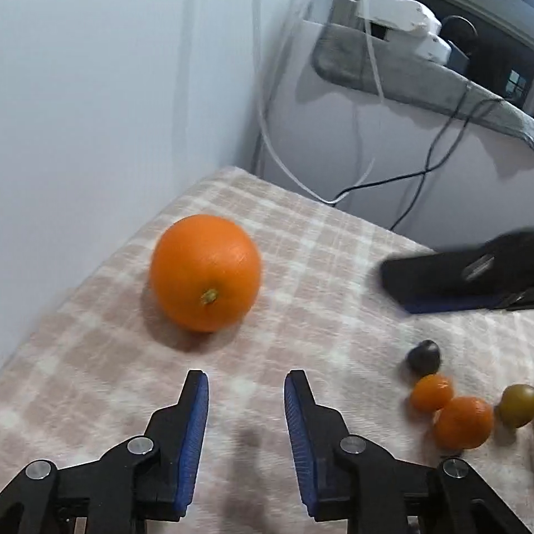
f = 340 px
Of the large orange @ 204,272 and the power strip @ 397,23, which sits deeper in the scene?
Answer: The power strip.
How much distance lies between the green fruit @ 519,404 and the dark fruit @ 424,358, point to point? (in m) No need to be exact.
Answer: 0.09 metres.
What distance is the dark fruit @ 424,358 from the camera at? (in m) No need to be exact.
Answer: 0.21 metres.
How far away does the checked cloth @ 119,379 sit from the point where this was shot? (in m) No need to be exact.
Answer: 0.17 metres.
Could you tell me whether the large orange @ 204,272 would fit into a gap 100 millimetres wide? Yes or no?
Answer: Yes.
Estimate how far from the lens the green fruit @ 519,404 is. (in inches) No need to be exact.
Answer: 7 inches.
